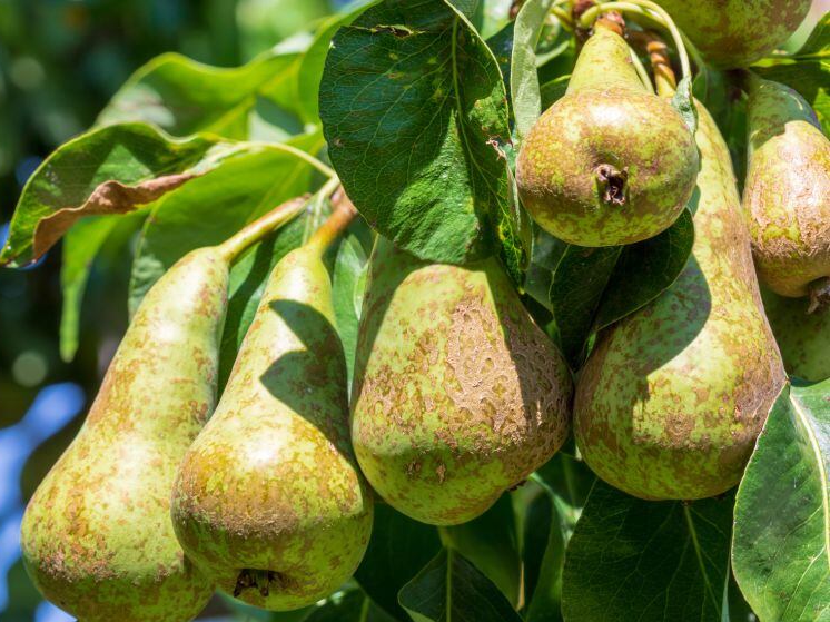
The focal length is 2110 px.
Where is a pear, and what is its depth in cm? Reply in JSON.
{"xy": [137, 458], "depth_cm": 59.2}
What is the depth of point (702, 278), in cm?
54.6
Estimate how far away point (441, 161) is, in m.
0.58
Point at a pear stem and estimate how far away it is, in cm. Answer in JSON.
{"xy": [262, 227], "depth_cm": 65.5}
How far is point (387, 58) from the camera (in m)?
0.58
